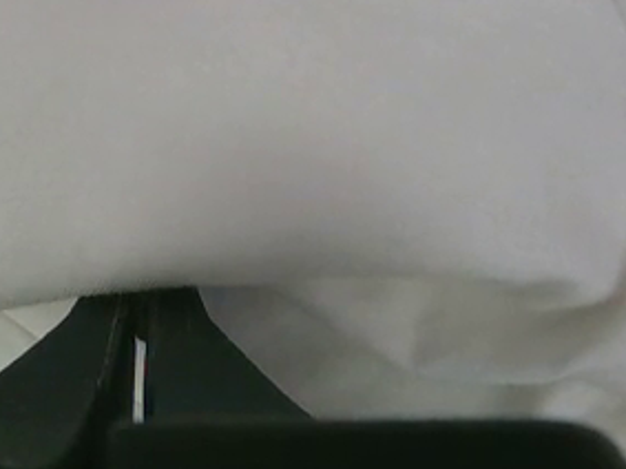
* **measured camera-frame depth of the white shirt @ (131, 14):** 11.4 cm
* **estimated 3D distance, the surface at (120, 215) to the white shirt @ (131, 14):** 2.8 cm
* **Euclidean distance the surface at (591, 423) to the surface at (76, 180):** 8.9 cm
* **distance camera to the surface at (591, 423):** 14.6 cm
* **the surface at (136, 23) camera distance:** 11.4 cm
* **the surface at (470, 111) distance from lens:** 11.5 cm
